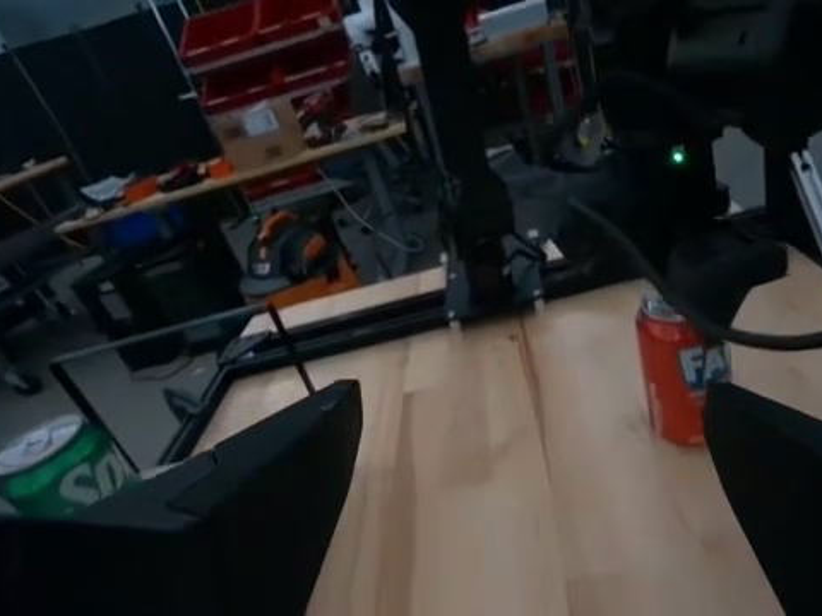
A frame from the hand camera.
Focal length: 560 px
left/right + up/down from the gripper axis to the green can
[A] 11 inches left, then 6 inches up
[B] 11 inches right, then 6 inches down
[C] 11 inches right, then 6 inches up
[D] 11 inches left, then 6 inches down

[D]

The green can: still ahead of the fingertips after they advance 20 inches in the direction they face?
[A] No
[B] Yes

[A]

